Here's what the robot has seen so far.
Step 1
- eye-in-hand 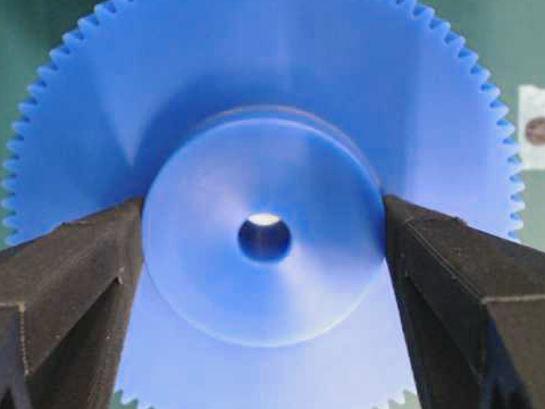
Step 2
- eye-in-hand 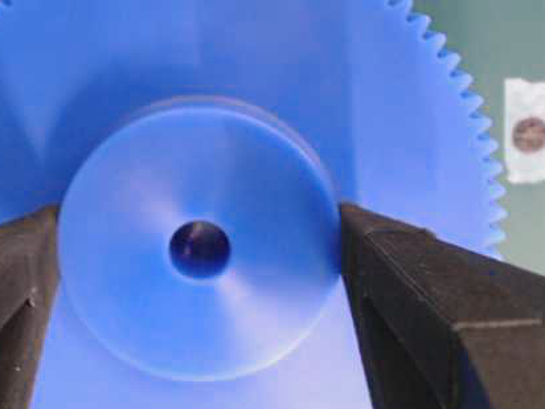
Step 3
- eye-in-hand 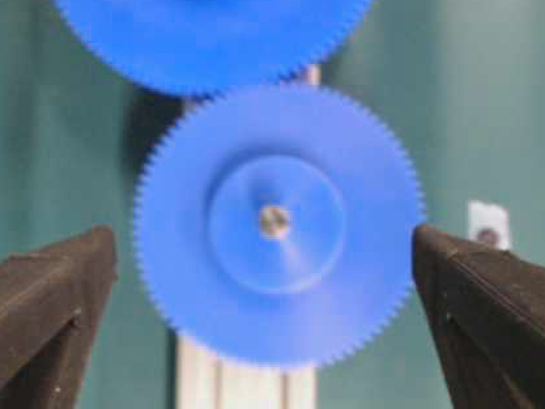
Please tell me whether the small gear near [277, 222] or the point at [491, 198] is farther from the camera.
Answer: point at [491, 198]
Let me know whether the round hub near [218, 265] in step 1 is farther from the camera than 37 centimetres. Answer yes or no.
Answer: no
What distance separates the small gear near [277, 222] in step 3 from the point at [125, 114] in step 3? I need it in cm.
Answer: 12.8
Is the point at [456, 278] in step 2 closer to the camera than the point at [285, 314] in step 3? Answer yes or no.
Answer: yes
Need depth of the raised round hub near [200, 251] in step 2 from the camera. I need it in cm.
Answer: 15.1
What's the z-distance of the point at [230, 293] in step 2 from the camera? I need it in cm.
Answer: 14.7
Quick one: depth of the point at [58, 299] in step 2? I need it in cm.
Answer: 15.8
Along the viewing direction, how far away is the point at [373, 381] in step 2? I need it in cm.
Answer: 14.3
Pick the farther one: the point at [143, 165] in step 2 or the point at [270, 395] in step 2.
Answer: point at [270, 395] in step 2
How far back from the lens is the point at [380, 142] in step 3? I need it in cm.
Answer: 34.7
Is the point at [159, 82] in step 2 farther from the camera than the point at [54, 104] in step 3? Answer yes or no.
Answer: no
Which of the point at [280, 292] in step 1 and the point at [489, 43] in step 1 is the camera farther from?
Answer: point at [489, 43] in step 1
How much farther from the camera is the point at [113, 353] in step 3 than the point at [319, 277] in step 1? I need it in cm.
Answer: 24.3
